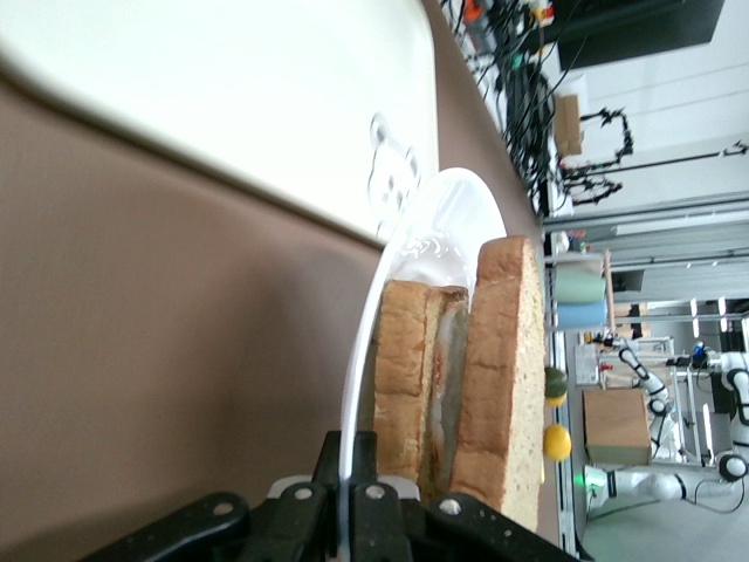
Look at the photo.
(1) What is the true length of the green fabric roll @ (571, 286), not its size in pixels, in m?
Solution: That's around 0.106 m.
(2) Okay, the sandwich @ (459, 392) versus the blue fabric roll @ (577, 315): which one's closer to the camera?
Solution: The sandwich is closest.
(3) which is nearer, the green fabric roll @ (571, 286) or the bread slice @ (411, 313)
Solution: The bread slice is closer to the camera.
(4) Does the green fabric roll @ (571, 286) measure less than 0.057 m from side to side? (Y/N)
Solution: N
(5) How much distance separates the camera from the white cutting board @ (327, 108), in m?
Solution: About 0.287 m from the camera.
